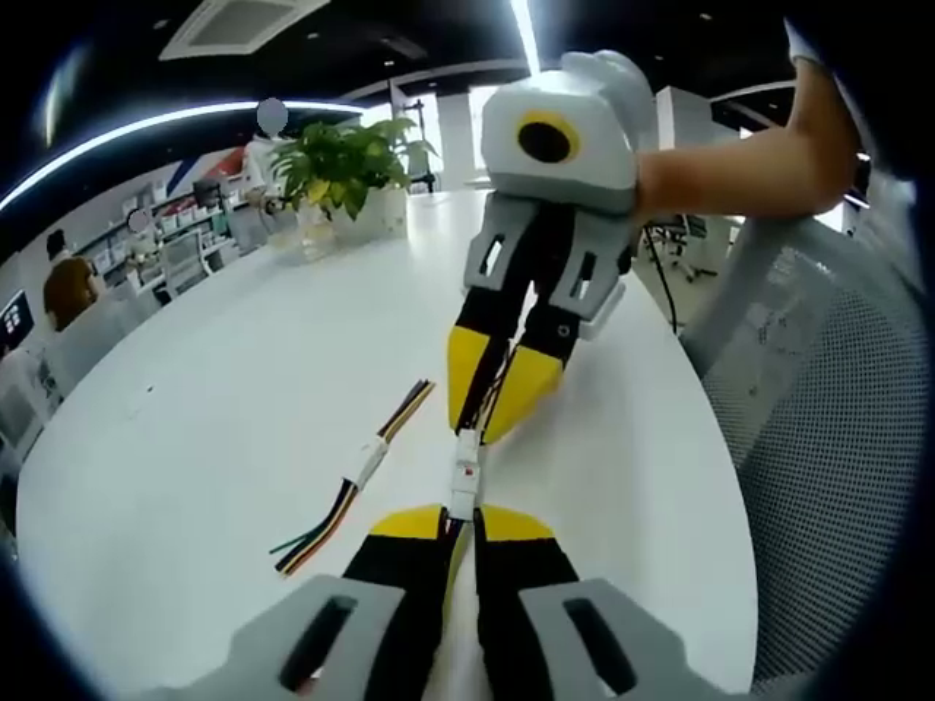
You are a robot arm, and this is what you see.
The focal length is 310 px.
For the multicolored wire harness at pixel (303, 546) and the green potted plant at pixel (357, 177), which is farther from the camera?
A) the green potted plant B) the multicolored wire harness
A
